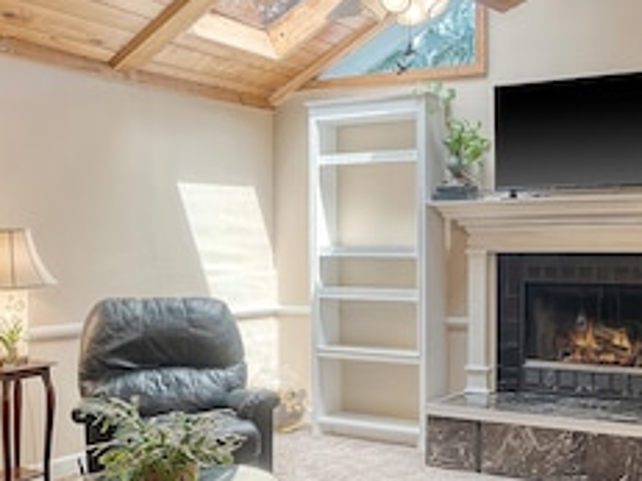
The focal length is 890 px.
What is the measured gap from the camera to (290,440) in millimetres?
5819

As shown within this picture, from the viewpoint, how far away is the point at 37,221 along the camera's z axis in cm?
500

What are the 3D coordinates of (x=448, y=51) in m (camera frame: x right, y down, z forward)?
(0.84, -1.22, 5.71)

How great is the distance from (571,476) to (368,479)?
1090mm

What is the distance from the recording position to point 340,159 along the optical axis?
580 centimetres

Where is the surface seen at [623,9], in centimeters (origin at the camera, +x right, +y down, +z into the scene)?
(177, -134, 503)

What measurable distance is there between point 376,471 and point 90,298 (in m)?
1.91

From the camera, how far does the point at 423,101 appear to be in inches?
213

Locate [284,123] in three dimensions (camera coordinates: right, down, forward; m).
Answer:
(-0.24, -0.84, 6.47)

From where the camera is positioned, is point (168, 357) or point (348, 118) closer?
point (168, 357)

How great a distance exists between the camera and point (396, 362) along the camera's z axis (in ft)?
19.5

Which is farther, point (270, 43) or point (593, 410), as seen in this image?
point (270, 43)

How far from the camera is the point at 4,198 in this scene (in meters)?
4.84

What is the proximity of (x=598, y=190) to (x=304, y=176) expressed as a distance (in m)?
2.21

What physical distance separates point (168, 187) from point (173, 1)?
1.23 meters

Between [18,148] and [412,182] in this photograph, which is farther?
[412,182]

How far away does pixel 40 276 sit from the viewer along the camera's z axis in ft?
14.8

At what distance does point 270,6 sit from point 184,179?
1230mm

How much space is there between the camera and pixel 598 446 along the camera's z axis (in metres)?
4.48

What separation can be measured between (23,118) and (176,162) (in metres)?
1.09

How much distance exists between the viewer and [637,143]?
188 inches
